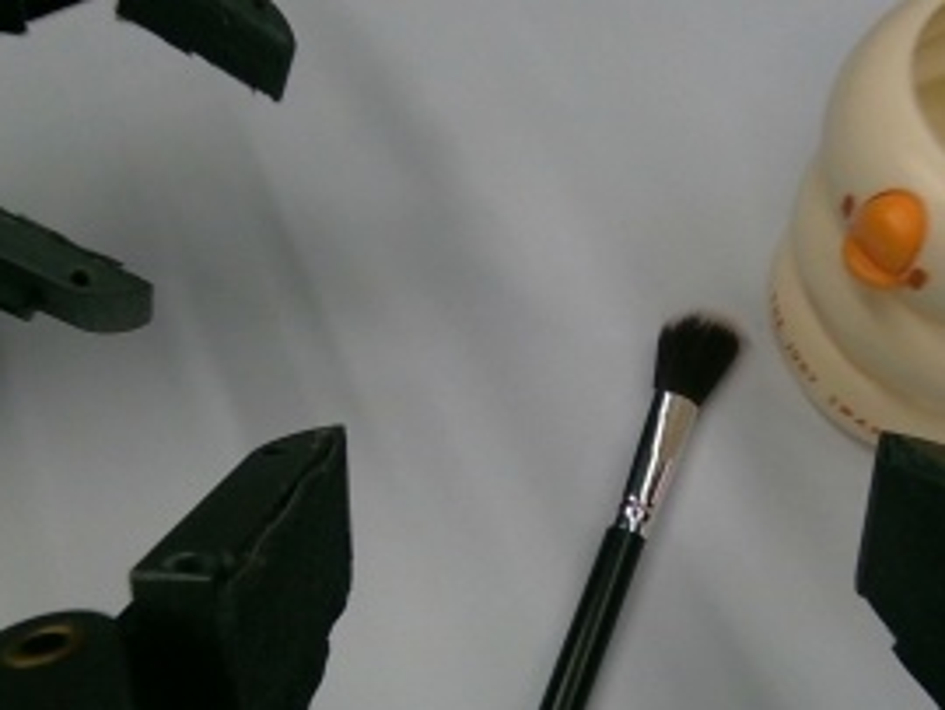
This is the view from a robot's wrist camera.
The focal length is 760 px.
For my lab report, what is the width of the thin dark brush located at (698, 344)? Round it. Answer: 2 centimetres.
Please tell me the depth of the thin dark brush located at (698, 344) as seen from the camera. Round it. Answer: 24 centimetres.
